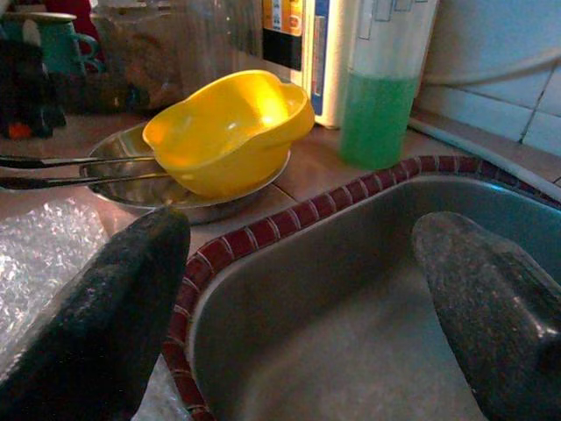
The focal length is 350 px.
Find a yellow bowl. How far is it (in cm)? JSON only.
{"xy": [223, 139], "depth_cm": 30.5}
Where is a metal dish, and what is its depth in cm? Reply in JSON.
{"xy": [138, 196], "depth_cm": 26.8}
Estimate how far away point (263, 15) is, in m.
0.38
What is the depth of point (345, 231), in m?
0.31
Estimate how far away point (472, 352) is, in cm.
7.1
